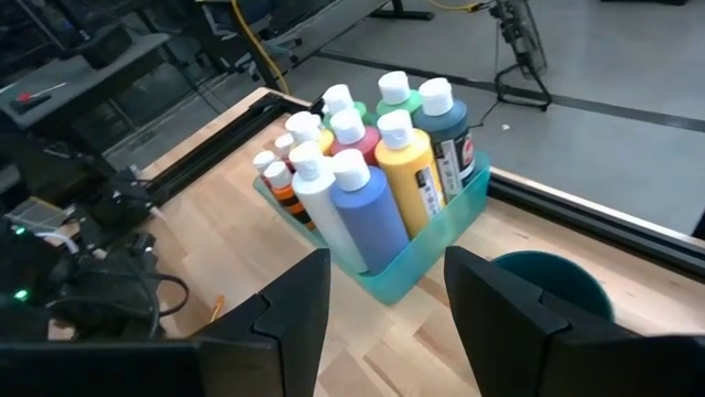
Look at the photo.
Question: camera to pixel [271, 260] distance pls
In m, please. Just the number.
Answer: 0.464

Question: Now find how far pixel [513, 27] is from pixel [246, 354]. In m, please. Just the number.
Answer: 1.962

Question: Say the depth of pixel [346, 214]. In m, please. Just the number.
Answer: 0.293

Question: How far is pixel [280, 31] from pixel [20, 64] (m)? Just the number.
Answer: 2.094

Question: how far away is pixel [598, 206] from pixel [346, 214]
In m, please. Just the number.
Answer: 0.265

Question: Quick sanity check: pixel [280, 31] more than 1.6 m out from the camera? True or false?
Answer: true

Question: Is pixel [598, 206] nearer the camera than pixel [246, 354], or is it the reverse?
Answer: pixel [246, 354]

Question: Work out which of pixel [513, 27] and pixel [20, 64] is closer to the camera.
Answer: pixel [513, 27]

